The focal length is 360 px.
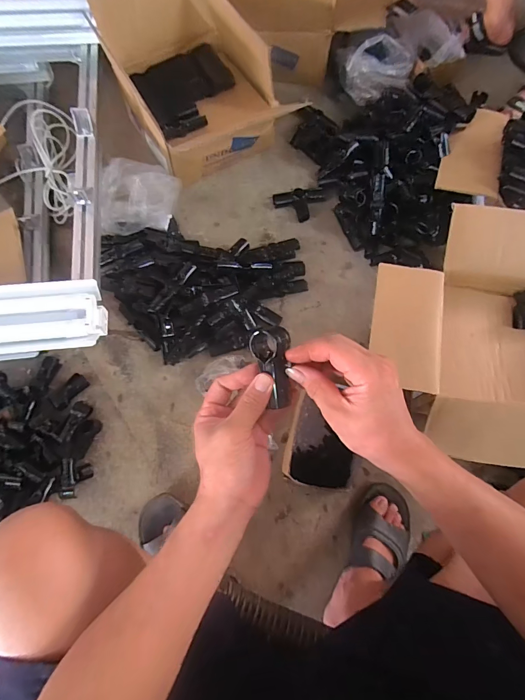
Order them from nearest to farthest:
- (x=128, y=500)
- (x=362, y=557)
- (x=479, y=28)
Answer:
(x=362, y=557)
(x=128, y=500)
(x=479, y=28)

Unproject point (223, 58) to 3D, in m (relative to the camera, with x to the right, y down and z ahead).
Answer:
(-0.107, -0.805, 1.001)

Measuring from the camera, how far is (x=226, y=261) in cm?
82.8

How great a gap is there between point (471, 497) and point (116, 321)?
74.8 centimetres

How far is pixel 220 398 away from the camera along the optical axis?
1.254 ft

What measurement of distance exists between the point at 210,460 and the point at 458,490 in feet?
0.727

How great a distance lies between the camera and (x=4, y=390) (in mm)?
757

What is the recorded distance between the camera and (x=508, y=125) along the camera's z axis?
0.854 meters

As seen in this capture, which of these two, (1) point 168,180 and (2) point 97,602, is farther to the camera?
(1) point 168,180

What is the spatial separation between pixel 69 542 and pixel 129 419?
0.429 meters

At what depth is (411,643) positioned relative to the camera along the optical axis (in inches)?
15.90

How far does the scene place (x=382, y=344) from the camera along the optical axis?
708mm

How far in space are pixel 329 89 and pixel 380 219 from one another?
0.545 m

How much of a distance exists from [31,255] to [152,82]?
1.787ft

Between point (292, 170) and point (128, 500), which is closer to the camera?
point (128, 500)

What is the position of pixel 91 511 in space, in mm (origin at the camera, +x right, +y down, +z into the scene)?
(-337, 319, 713)

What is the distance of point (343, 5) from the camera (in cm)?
117.9

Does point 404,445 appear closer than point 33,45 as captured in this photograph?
Yes

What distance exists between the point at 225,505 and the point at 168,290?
0.534 m

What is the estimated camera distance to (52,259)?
872 millimetres

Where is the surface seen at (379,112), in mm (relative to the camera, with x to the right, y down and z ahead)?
(313, -635, 968)

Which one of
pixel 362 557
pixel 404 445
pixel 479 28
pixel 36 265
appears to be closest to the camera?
pixel 404 445

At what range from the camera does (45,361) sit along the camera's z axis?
2.589ft
